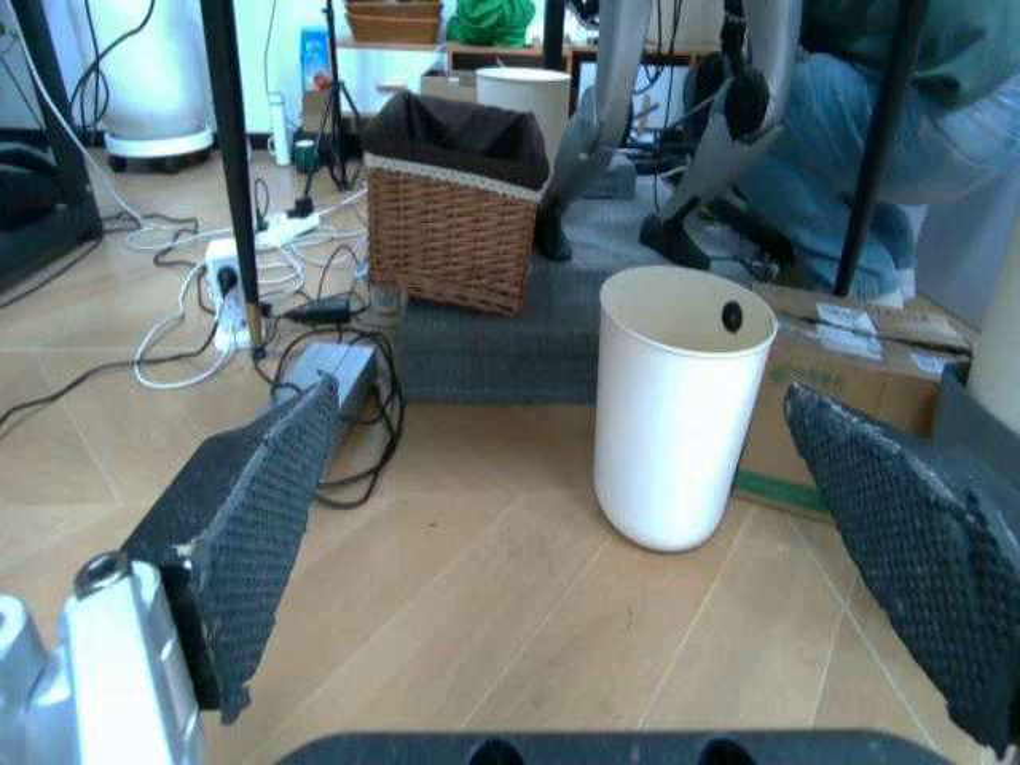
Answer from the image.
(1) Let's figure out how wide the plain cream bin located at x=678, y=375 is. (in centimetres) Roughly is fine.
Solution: 19 centimetres.
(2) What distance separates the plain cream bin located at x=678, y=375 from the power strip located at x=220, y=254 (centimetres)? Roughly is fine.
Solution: 93 centimetres.
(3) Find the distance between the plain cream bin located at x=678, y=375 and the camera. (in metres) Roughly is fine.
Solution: 0.60 metres.
